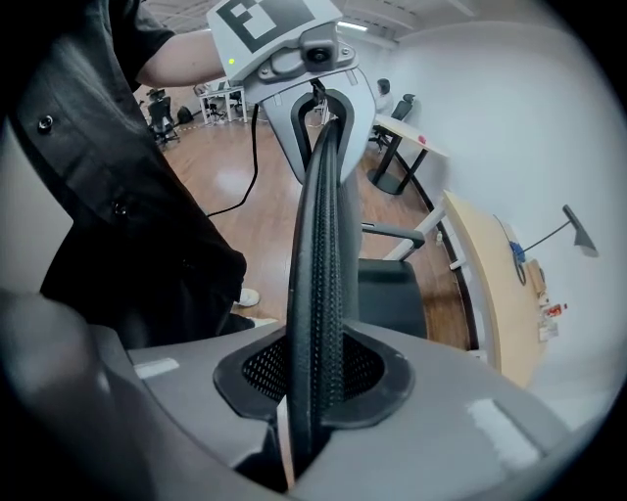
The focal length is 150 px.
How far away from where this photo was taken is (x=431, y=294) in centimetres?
114.2

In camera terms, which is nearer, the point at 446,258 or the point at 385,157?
the point at 446,258

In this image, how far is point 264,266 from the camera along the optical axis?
1.07 metres

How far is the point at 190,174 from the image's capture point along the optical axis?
1.47 meters

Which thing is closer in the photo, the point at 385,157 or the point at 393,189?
the point at 385,157

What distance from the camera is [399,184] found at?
74.33 inches

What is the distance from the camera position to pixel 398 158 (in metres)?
2.42

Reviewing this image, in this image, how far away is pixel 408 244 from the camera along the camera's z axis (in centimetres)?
91.6

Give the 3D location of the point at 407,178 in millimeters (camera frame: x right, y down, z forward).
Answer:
(1203, -903, 1698)

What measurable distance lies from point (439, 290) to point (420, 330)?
0.94 metres

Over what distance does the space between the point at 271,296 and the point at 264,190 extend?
107.5 centimetres

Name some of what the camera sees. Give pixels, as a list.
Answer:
- seat [392,295]

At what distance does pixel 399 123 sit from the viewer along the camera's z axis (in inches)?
51.98

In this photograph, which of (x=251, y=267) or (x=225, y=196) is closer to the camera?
(x=251, y=267)

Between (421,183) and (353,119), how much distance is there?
2.52 metres

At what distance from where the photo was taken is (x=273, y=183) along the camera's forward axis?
151.9 centimetres

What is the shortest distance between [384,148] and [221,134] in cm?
322.4

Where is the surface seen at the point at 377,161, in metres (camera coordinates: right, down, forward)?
(1.018, -1.414, 2.185)
